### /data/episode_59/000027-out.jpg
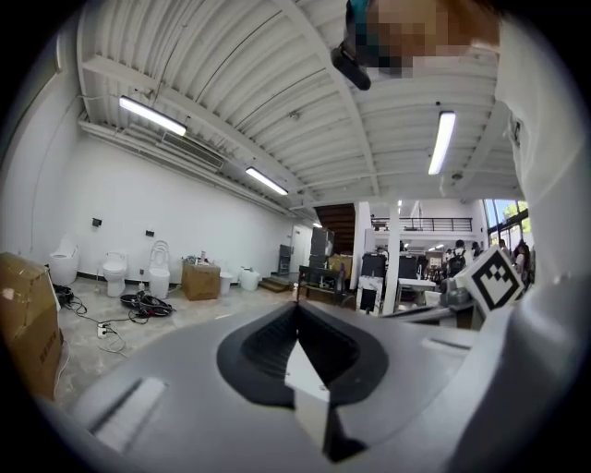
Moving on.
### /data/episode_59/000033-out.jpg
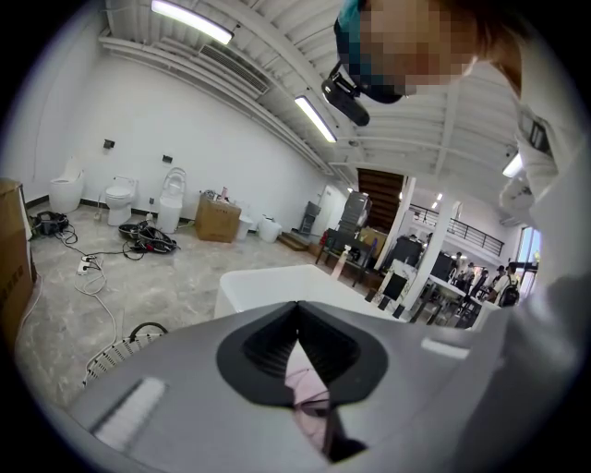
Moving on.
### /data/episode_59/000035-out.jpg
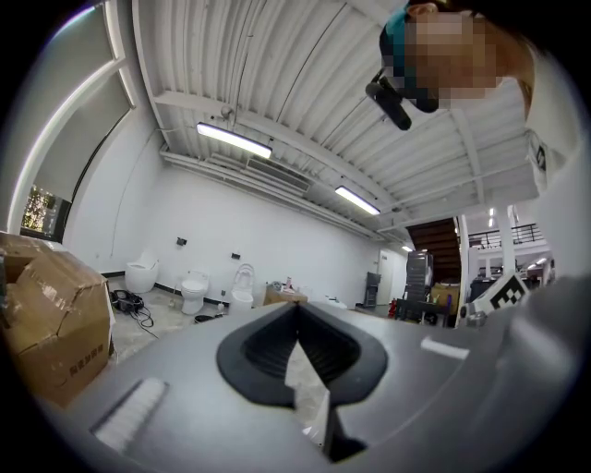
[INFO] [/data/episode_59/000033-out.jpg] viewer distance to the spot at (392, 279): 6.6 feet
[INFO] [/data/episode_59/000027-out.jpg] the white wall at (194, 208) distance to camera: 8.7 feet
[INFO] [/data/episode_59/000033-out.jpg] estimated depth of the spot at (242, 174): 8.9 feet
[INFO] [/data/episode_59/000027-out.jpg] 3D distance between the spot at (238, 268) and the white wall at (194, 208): 6.3 feet
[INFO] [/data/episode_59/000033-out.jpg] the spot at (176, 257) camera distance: 4.1 feet
